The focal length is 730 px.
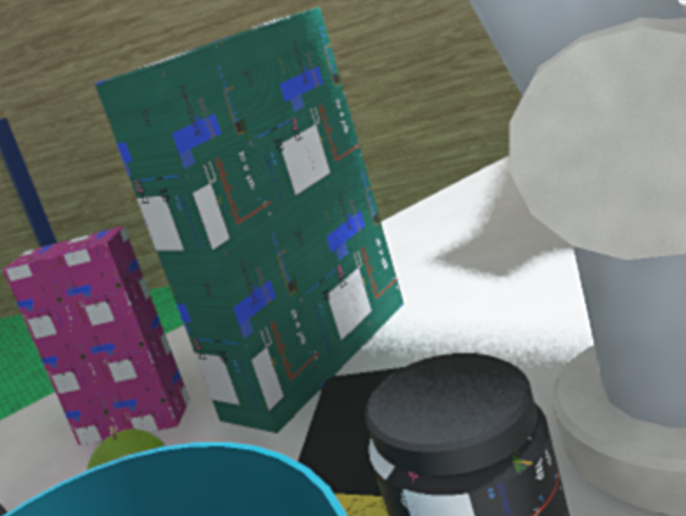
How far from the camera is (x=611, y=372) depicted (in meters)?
0.419

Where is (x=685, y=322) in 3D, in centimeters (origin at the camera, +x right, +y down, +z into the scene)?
(16.4, 3.0, 37.7)

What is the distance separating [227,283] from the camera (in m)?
0.512

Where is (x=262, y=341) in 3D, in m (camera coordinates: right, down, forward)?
(-0.060, 0.061, 0.541)

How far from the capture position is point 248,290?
1.735ft

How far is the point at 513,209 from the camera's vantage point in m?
0.849

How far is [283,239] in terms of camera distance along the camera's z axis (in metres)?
0.560

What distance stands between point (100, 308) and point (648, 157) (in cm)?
40.6

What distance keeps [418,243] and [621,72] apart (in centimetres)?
51.9

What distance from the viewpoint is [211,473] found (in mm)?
352

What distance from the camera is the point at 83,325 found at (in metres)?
0.570

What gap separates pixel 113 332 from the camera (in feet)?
1.872

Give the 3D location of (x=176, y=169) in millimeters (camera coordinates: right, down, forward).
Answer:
(-114, -60, 484)

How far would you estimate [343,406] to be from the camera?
55.1cm
